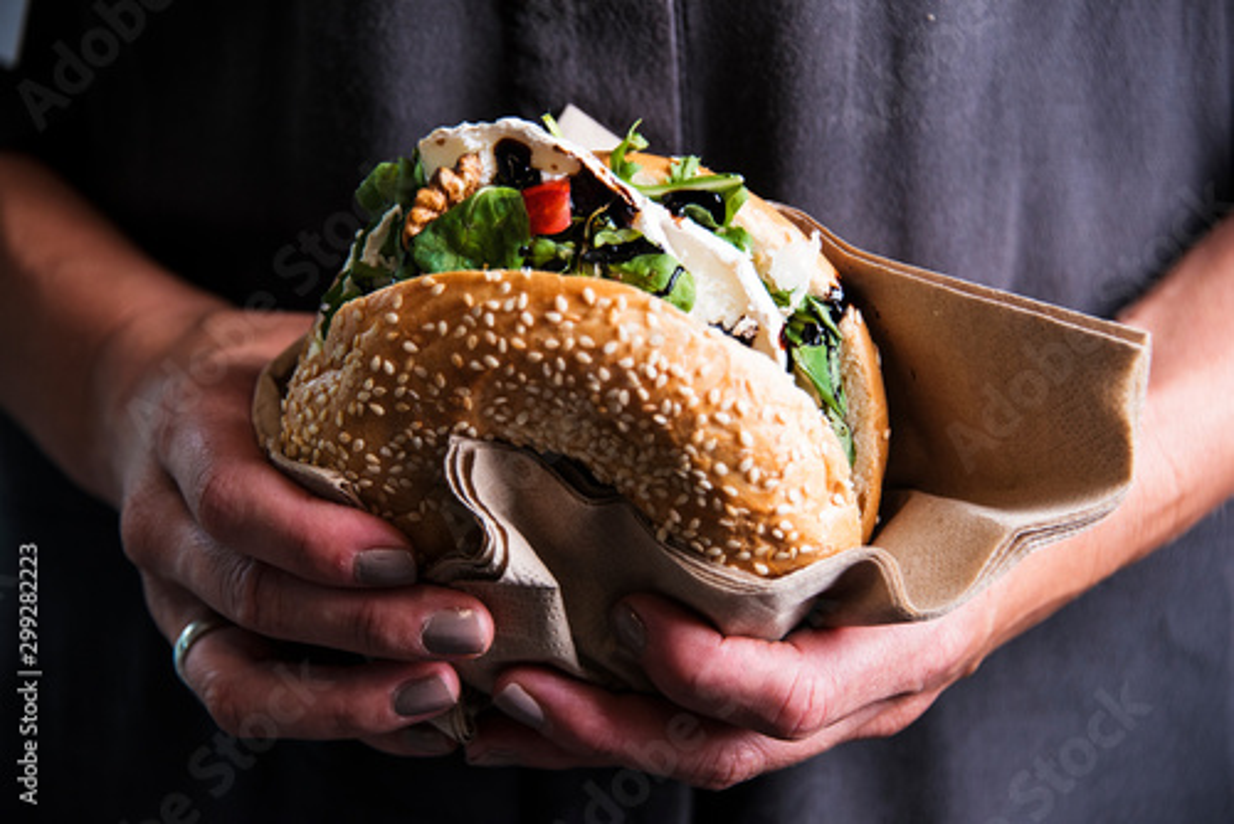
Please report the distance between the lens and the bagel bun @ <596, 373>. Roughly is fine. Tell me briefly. The range from the camera to the bagel bun @ <596, 373> is 31 cm.
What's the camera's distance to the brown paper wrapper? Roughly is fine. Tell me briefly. The depth of the brown paper wrapper is 37 cm.
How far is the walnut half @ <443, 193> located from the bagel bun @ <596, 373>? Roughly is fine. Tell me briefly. Measured point to point, the walnut half @ <443, 193> and the bagel bun @ <596, 373> are 6 cm apart.
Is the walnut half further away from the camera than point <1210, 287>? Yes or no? No
